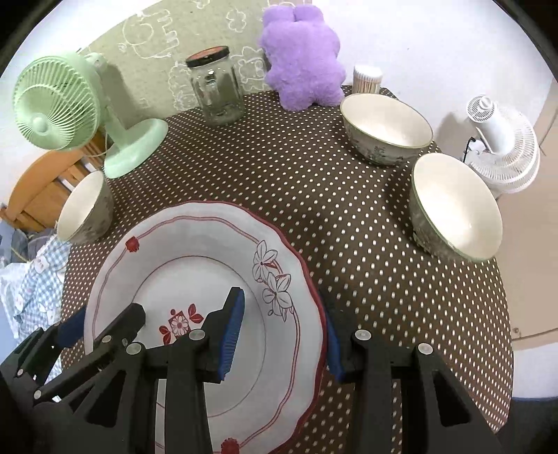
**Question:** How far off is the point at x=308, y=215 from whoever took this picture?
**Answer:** 0.24 metres.

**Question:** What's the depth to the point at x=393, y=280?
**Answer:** 0.20 metres.

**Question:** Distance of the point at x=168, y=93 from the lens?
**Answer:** 0.35 metres.

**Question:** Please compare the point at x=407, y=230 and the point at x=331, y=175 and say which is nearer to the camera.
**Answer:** The point at x=407, y=230.

